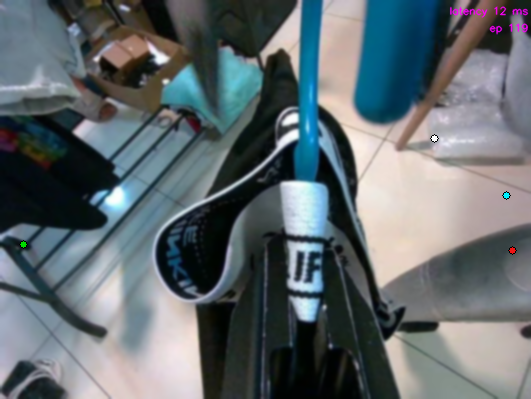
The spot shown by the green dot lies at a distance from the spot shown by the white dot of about 140.8 centimetres.
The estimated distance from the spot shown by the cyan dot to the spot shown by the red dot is 75.3 centimetres.
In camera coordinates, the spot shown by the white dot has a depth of 107.1 centimetres.
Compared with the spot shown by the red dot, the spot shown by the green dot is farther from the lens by 81.1 centimetres.
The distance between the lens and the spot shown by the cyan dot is 93.9 centimetres.
